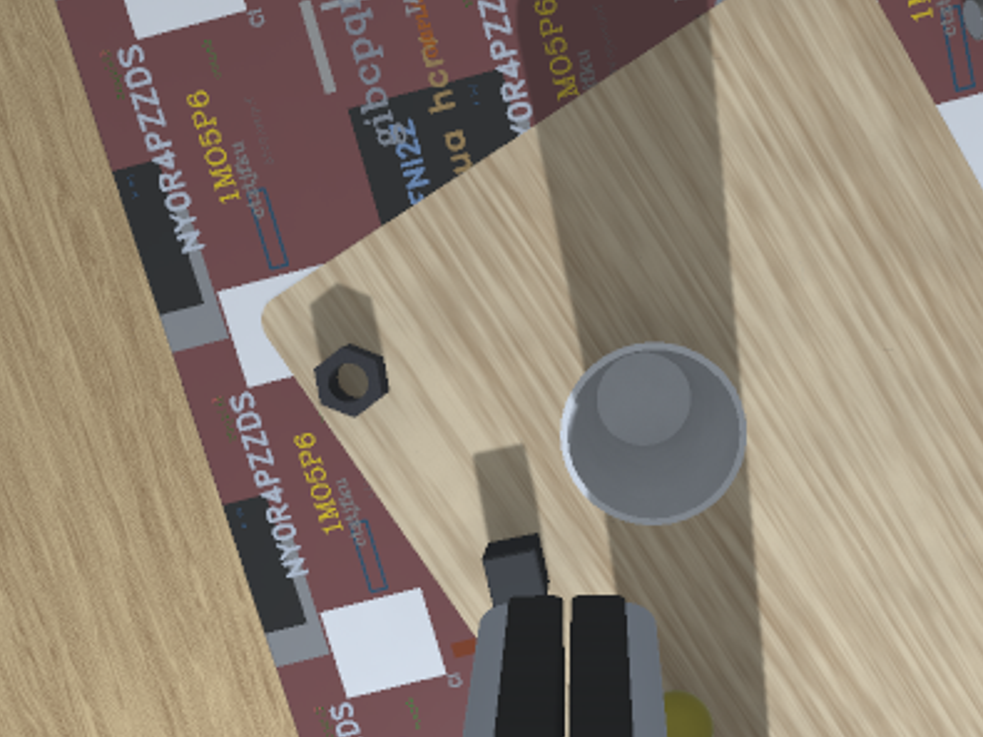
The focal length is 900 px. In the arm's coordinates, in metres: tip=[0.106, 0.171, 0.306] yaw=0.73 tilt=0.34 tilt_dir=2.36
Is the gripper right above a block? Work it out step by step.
Block: pixel (516, 568)
Spot straight below the gripper: (592, 370)
Error right in the image ≈ -0.040 m
Error up in the image ≈ -0.113 m
Image right, in the arm's axes = (cos(yaw), sin(yaw)) = (cos(0.73), sin(0.73)) = (0.745, 0.667)
Image up, in the arm's axes = (-sin(yaw), cos(yaw)) = (-0.667, 0.745)
Move = error right × image right + error up × image up = -0.040 × (0.745, 0.667) + (-0.113) × (-0.667, 0.745) = (0.046, -0.111) m
Target = tip + move = (0.106, 0.171) + (0.046, -0.111) = (0.152, 0.060) m
Distance to move = √(0.046² + (-0.111)²) = 0.120 m
Lined up (within 0.02 m)? 0.120 ≥ 0.02, so no
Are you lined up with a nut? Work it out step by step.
Nut: pixel (337, 394)
Spot straight below the gripper: (592, 370)
Error right in the image ≈ -0.133 m
Error up in the image ≈ -0.024 m
Image right, in the arm's axes = (cos(yaw), sin(yaw)) = (cos(0.73), sin(0.73)) = (0.745, 0.667)
Image up, in the arm's axes = (-sin(yaw), cos(yaw)) = (-0.667, 0.745)
Move = error right × image right + error up × image up = -0.133 × (0.745, 0.667) + (-0.024) × (-0.667, 0.745) = (-0.083, -0.107) m
Target = tip + move = (0.106, 0.171) + (-0.083, -0.107) = (0.023, 0.064) m
Distance to move = √((-0.083)² + (-0.107)²) = 0.135 m
Lined up (within 0.02 m)? 0.135 ≥ 0.02, so no
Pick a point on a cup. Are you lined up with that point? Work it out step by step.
Cup: pixel (653, 434)
Spot straight below the gripper: (592, 370)
Error right in the image ≈ 0.031 m
Error up in the image ≈ -0.046 m
Image right, in the arm's axes = (cos(yaw), sin(yaw)) = (cos(0.73), sin(0.73)) = (0.745, 0.667)
Image up, in the arm's axes = (-sin(yaw), cos(yaw)) = (-0.667, 0.745)
Move = error right × image right + error up × image up = 0.031 × (0.745, 0.667) + (-0.046) × (-0.667, 0.745) = (0.054, -0.014) m
Target = tip + move = (0.106, 0.171) + (0.054, -0.014) = (0.160, 0.157) m
Distance to move = √(0.054² + (-0.014)²) = 0.056 m
Lined up (within 0.02 m)? 0.056 ≥ 0.02, so no
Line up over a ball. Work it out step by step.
Ball: pixel (688, 728)
Spot straight below the gripper: (592, 370)
Error right in the image ≈ 0.049 m
Error up in the image ≈ -0.196 m
Image right, in the arm's axes = (cos(yaw), sin(yaw)) = (cos(0.73), sin(0.73)) = (0.745, 0.667)
Image up, in the arm's axes = (-sin(yaw), cos(yaw)) = (-0.667, 0.745)
Move = error right × image right + error up × image up = 0.049 × (0.745, 0.667) + (-0.196) × (-0.667, 0.745) = (0.167, -0.113) m
Target = tip + move = (0.106, 0.171) + (0.167, -0.113) = (0.273, 0.058) m
Distance to move = √(0.167² + (-0.113)²) = 0.202 m
Already lined up (within 0.02 m)? 0.202 ≥ 0.02, so no
